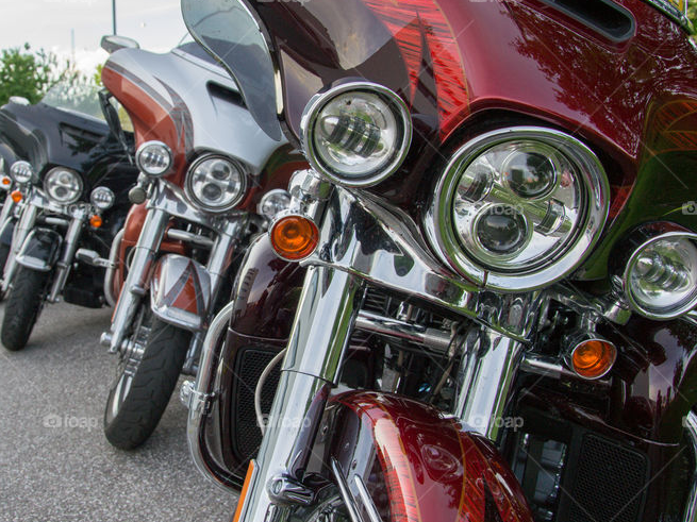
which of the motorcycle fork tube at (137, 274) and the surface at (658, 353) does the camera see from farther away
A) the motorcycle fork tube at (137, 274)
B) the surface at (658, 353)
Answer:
A
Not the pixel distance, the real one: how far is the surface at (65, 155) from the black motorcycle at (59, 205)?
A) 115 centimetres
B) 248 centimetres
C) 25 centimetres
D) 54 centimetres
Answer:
C
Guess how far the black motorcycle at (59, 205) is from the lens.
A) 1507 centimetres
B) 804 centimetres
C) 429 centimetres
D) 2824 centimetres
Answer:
C
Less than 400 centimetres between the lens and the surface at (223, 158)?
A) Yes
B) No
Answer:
A
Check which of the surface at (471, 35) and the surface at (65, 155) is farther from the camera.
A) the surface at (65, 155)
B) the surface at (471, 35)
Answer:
A
